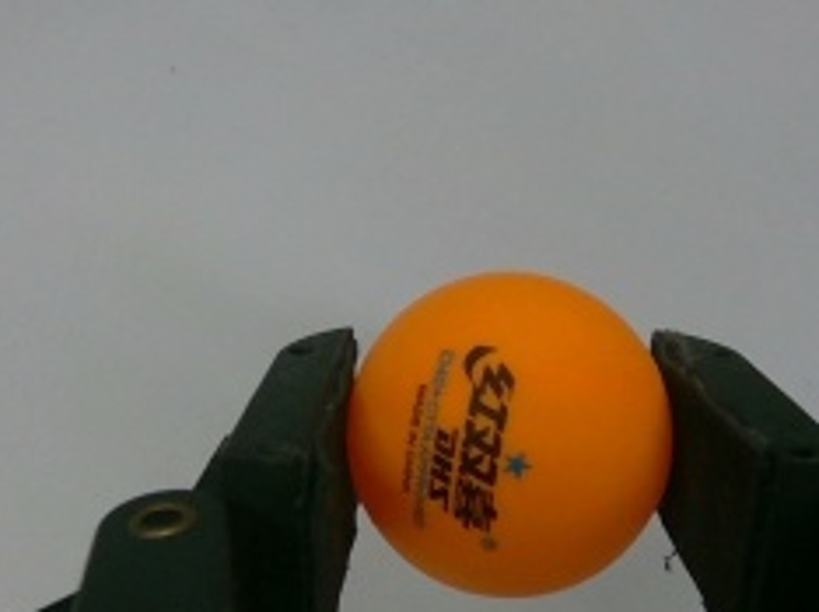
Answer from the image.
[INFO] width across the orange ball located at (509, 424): 3 cm
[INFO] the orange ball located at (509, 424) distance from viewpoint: 7 cm
